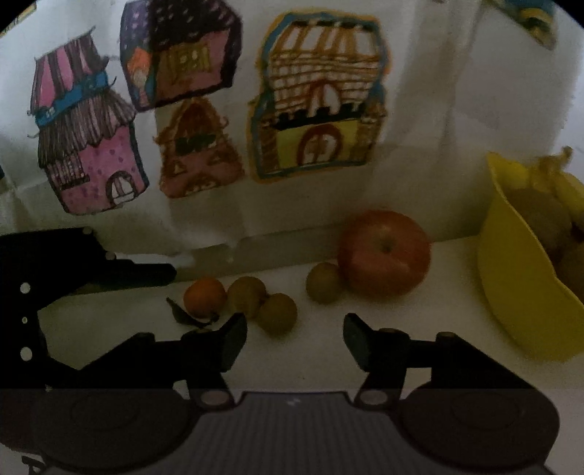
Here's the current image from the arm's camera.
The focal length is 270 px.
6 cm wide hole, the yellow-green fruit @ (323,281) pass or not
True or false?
True

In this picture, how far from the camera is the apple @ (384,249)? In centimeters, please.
18 cm

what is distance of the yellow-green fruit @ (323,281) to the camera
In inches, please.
8 in

